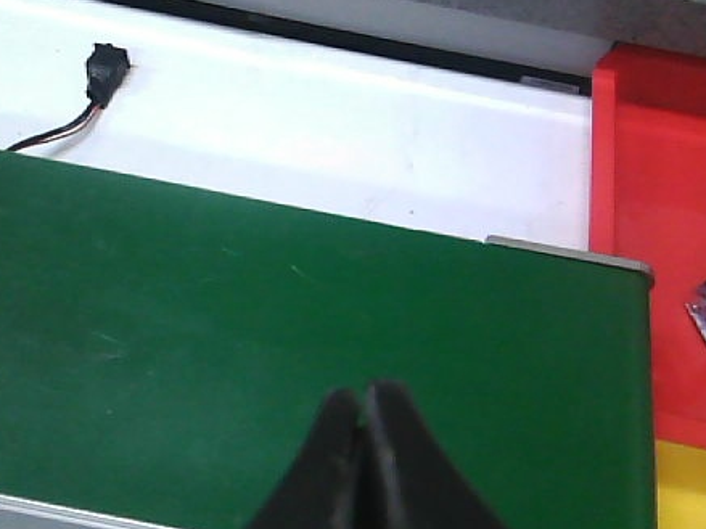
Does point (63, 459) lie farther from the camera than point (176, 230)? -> no
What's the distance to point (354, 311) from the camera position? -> Seen from the camera, point (354, 311) lies at a depth of 34.2 centimeters.
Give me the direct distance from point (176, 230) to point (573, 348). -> In the real scene, point (176, 230) and point (573, 348) are separated by 18.1 centimeters, point to point.
